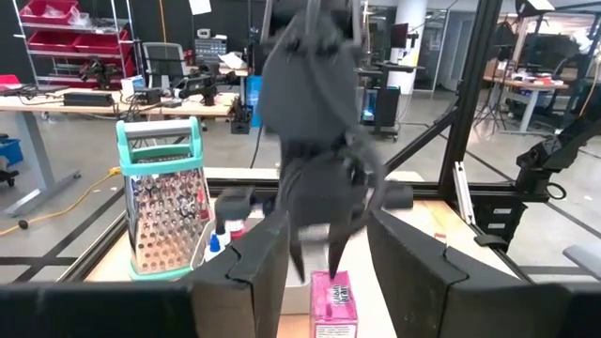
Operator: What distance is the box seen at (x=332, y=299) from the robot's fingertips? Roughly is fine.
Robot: approx. 227 mm
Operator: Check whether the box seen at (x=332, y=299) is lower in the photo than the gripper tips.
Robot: yes
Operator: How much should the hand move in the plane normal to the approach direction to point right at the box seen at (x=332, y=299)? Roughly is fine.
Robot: 20 mm to the right and 171 mm down
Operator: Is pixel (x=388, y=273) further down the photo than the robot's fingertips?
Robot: yes
